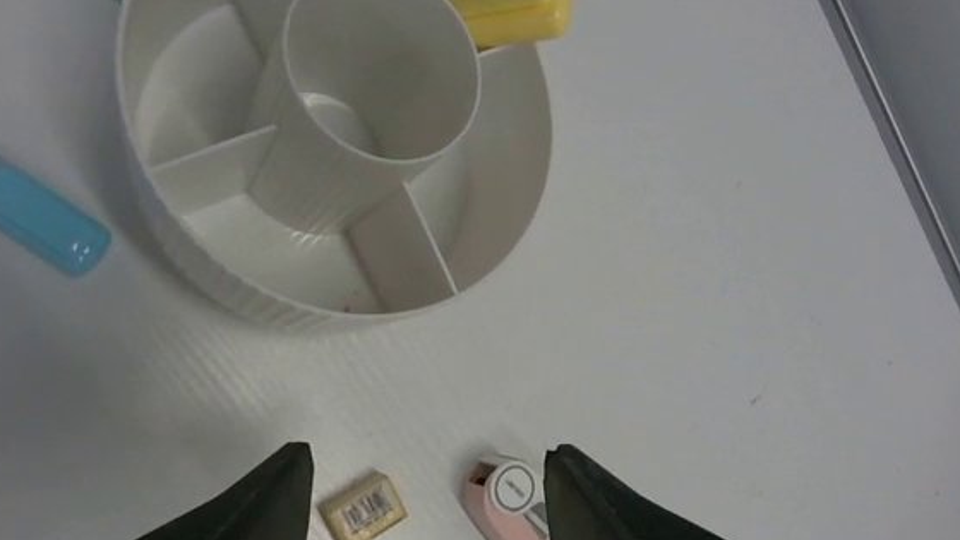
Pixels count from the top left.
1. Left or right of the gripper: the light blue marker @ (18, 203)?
left
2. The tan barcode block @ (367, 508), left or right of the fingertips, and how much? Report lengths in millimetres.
left: 28 millimetres
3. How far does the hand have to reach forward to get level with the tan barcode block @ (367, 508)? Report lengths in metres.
0.065 metres
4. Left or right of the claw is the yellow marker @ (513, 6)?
right
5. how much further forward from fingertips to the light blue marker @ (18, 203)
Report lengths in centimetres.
12.6 centimetres
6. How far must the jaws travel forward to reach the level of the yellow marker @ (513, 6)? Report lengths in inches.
6.3 inches
